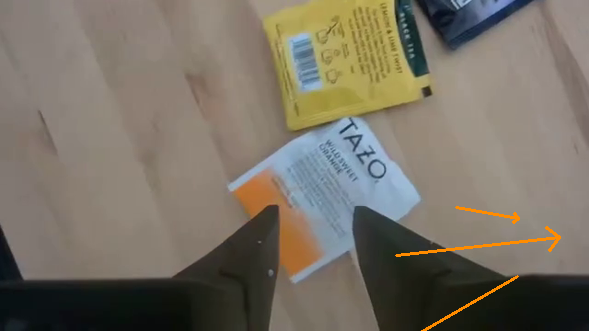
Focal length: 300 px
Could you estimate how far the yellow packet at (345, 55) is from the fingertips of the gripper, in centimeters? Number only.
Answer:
9.1
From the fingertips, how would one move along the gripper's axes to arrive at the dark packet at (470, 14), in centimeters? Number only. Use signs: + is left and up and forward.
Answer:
[-7.7, 7.5, 6.8]
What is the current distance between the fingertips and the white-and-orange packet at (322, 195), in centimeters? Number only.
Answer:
5.2
